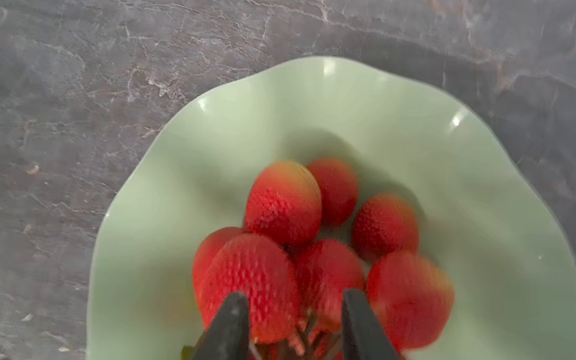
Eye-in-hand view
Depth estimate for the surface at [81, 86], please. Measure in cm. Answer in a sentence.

The surface at [81, 86] is at a depth of 28.2 cm.

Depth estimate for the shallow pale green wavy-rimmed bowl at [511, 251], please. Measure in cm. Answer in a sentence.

The shallow pale green wavy-rimmed bowl at [511, 251] is at a depth of 18.1 cm.

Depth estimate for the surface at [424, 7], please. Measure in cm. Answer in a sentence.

The surface at [424, 7] is at a depth of 26.1 cm.

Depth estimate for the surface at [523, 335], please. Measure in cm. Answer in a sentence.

The surface at [523, 335] is at a depth of 17.4 cm.

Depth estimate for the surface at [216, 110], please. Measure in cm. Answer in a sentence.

The surface at [216, 110] is at a depth of 20.6 cm.

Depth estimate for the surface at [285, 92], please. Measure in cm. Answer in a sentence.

The surface at [285, 92] is at a depth of 20.4 cm.

